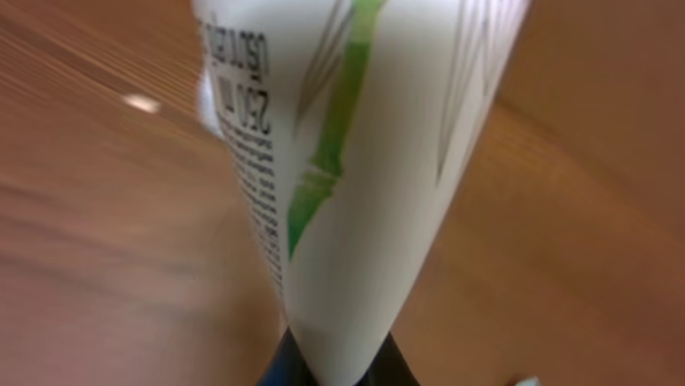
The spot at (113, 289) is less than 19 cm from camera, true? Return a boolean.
False

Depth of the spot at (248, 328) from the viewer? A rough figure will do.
0.25 m.

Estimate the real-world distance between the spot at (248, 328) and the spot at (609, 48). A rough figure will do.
0.46 m.

